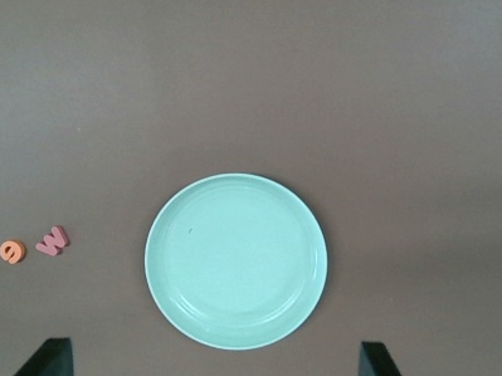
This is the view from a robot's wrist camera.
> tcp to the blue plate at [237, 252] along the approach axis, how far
378 millimeters
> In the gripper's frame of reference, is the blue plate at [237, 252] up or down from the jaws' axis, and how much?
down by 71 millimeters
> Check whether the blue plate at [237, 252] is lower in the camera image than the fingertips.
no
